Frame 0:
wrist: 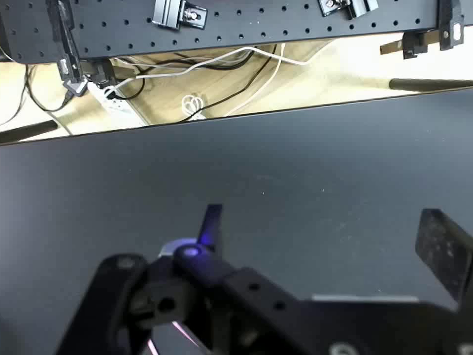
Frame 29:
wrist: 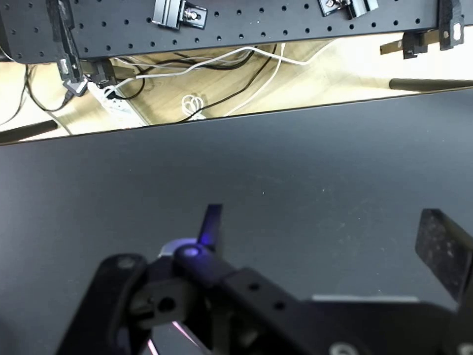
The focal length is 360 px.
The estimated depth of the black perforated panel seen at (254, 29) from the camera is 54.9 cm.
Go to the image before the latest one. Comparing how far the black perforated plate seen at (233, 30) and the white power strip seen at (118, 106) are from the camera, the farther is the white power strip.
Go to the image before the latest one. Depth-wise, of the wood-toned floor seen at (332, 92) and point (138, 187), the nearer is point (138, 187).
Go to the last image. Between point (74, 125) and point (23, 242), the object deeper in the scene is point (74, 125).
